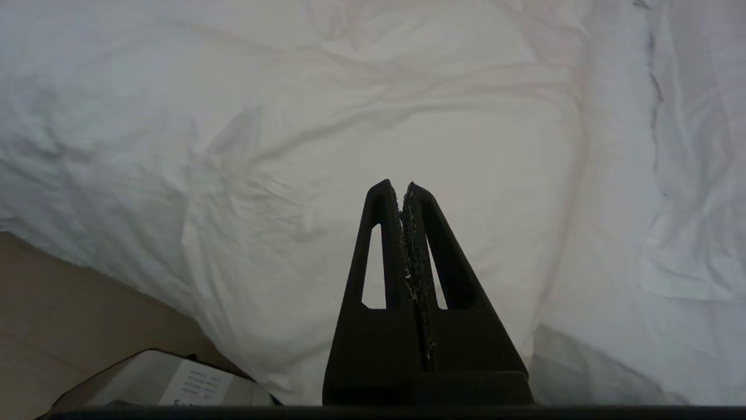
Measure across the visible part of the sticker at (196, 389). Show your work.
Physical span ≈ 9.0 cm
Edge pixels: (171, 381), (222, 398)
Apparent span = sqrt((222 - 171)^2 + (398 - 381)^2) = 54 px
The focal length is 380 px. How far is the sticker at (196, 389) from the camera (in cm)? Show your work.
Distance from the camera = focal length * physical span / apparent span = 380 * 9.0 / 54 = 63.3 cm
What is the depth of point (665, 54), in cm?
72.3
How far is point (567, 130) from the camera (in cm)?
48.4
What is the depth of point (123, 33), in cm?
60.8
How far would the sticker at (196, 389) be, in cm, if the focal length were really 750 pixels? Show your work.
Distance from the camera = focal length * physical span / apparent span = 750 * 9.0 / 54 = 125.0 cm
